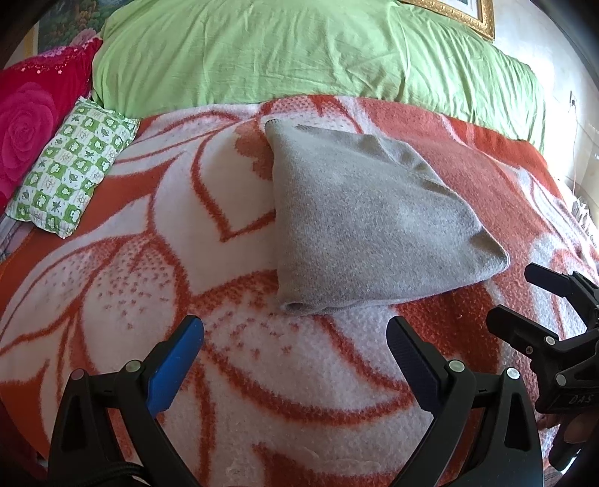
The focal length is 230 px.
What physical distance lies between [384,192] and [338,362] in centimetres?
16.8

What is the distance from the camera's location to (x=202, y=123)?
1.417 feet

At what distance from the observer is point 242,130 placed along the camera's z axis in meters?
0.384

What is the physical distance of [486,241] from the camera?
194mm

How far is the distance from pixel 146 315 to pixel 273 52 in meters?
0.463

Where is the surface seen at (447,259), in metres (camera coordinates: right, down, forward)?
(0.139, 0.009, 0.181)

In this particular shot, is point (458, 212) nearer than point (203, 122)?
Yes

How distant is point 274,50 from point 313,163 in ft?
0.940

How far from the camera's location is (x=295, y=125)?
13.84 inches

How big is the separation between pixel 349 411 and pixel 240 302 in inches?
5.31

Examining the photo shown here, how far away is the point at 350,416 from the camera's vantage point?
0.438ft

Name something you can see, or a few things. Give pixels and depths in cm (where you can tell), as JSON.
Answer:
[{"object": "grey knitted garment", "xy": [367, 224], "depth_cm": 19.7}, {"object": "red rose-patterned pillow", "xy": [26, 124]}, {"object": "green quilt", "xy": [299, 49]}, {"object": "small green-and-white checked pillow", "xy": [75, 165]}, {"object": "orange-and-white flowered blanket", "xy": [149, 262], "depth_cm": 23.8}]

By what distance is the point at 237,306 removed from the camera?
20.4 cm

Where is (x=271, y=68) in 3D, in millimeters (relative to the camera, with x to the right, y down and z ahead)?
(-48, -347, 343)

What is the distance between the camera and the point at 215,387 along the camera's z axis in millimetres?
151

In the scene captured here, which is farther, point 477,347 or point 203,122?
point 203,122

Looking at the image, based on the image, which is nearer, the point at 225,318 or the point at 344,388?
the point at 344,388

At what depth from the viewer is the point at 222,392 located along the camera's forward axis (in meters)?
0.149
